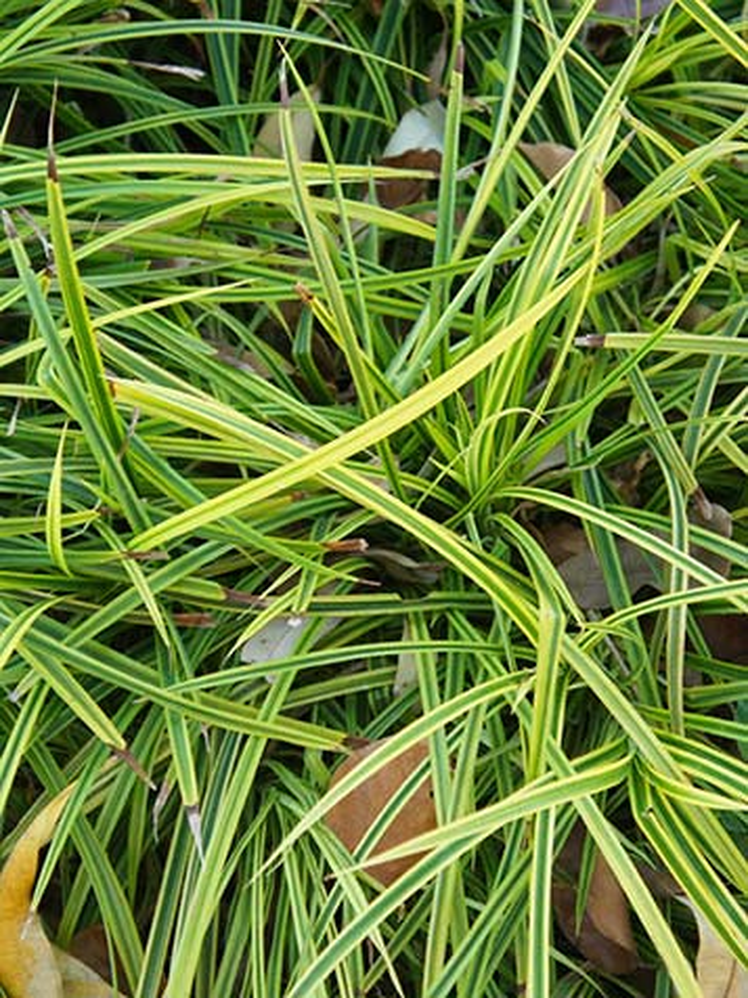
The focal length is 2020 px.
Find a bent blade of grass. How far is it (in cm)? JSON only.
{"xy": [346, 441], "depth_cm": 64.4}
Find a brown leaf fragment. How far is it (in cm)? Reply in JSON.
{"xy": [376, 801], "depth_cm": 71.6}
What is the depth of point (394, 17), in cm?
87.1
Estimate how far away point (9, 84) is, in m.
0.849
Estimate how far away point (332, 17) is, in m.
0.864
